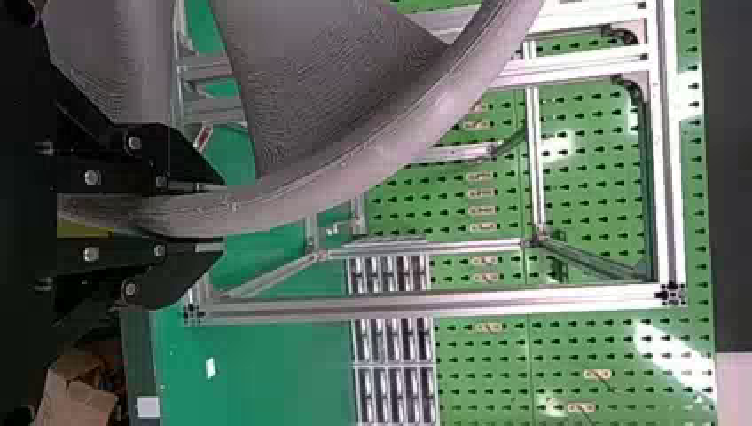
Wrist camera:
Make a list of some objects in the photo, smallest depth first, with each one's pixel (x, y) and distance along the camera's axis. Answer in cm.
aluminum frame: [655, 61], 29.4 cm
cardboard box: [68, 400], 70.6 cm
metal roller track: [394, 362], 102.4 cm
green pegboard: [650, 368], 108.5 cm

